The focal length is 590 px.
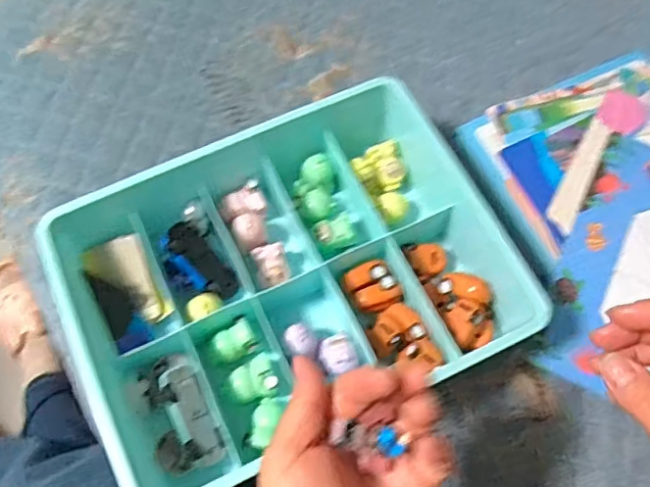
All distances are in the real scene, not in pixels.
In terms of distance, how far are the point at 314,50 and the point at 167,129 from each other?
169 mm

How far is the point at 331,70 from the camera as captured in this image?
1.935 ft

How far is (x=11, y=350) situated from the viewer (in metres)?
0.847

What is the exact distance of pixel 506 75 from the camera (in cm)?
59.6

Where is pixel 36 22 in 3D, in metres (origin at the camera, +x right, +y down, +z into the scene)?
(-0.305, -0.234, 0.625)

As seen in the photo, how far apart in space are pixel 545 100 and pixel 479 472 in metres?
0.334

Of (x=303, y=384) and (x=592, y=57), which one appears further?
(x=592, y=57)

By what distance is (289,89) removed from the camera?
578 millimetres

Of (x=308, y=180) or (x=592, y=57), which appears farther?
(x=592, y=57)

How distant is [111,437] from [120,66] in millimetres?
370

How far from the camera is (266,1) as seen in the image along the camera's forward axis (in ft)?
2.069

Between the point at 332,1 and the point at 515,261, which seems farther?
the point at 332,1

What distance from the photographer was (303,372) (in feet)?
0.982

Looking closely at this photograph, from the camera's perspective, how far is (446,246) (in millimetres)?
508

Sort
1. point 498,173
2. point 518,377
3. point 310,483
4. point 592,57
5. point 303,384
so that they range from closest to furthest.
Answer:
point 310,483, point 303,384, point 518,377, point 498,173, point 592,57

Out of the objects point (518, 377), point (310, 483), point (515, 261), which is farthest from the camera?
point (518, 377)

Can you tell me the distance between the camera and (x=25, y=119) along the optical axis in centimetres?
56.6

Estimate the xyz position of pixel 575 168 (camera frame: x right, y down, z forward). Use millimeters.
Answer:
(216, -65, 520)

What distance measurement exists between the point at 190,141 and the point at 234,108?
0.055 m

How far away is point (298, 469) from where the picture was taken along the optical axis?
266mm

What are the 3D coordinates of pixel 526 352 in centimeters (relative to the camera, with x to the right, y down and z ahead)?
(15.4, 8.3, 45.5)

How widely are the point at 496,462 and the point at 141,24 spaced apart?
1.760 ft

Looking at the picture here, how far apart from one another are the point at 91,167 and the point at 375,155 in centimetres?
26.1
